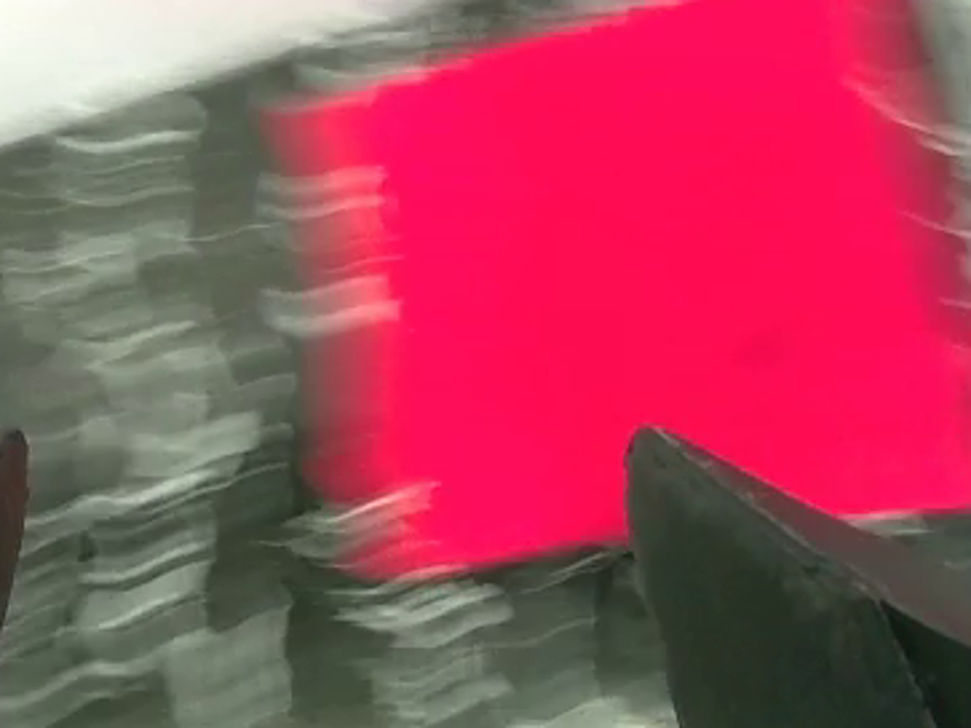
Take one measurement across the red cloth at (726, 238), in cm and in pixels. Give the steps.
Actual size: about 23.2 cm
Edges: (385, 278), (954, 212)
Size in pixels = sqrt((954 - 385)^2 + (278 - 212)^2) = 573 px
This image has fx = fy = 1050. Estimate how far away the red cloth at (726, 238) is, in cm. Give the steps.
Depth = focal length * actual size / size in pixels = 1050 * 23.2 / 573 = 42.5 cm
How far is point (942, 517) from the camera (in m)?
0.380
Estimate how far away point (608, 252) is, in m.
0.448
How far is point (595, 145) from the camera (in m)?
0.461
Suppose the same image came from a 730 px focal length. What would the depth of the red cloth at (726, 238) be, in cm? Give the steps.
Depth = focal length * actual size / size in pixels = 730 * 23.2 / 573 = 29.6 cm
